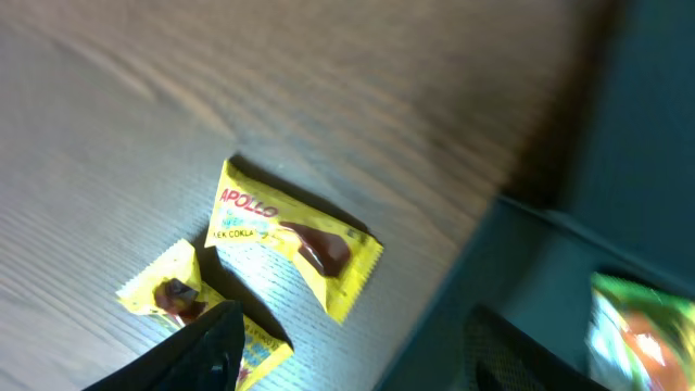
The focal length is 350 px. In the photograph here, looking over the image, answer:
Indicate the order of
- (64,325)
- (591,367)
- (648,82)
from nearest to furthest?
(648,82), (591,367), (64,325)

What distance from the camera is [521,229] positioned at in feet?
0.705

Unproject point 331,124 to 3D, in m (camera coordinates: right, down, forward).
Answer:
(-0.011, -0.044, 0.217)

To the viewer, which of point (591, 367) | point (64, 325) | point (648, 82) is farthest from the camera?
point (64, 325)

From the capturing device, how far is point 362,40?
0.208 meters

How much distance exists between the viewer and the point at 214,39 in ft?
0.705

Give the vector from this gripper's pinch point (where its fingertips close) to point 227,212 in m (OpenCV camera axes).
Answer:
(-0.071, -0.024, 0.111)

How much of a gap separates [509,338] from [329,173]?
16.2 centimetres

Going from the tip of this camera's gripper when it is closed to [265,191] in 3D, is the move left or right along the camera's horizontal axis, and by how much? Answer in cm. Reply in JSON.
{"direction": "left", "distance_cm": 5.0}

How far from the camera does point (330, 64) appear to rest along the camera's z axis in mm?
211

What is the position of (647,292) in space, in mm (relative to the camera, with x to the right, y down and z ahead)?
(170, 55, 200)

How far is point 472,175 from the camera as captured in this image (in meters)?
0.214

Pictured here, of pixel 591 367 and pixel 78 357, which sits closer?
pixel 591 367

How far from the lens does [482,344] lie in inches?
3.23

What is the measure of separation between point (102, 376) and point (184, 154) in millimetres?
180

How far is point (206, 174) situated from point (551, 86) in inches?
8.52

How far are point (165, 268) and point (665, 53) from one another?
12.33 inches

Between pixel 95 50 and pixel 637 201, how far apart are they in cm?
34.8

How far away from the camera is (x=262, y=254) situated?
23.6 cm

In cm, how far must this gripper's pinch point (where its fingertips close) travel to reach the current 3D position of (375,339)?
15.5

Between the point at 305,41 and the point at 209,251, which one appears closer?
the point at 305,41

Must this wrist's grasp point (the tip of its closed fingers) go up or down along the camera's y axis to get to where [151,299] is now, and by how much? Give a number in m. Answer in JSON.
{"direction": "down", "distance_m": 0.028}

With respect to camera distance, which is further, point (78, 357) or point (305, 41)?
point (78, 357)

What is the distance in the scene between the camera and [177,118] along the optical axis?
22.5cm

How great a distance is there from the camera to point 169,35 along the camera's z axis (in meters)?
0.217

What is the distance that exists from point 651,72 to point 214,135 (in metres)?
0.259

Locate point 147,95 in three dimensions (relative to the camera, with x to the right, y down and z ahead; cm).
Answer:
(-13.0, -6.5, 22.4)
